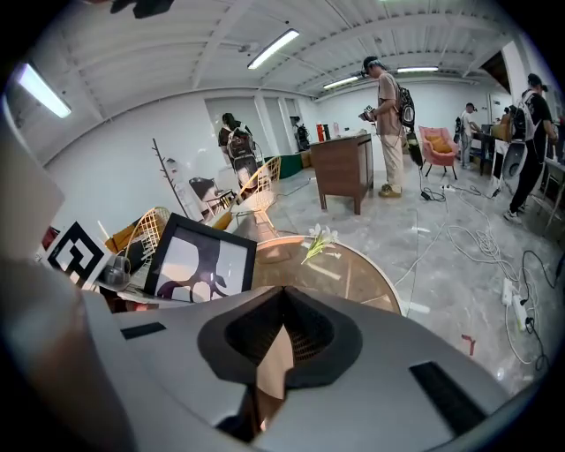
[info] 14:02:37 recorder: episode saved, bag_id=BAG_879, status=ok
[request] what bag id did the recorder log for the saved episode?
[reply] the log gives the bag id as BAG_879.
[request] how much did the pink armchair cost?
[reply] i can't tell the armchair's price from a photo.
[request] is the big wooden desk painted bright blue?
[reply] no, it's brown
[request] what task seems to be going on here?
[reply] maybe recording gripper demos around a room
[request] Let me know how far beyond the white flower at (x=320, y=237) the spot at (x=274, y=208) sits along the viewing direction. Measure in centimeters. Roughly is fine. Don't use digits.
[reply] One hundred fifty-five centimetres
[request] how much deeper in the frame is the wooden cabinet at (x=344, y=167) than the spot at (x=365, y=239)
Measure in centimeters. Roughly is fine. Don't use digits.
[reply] Fifteen centimetres
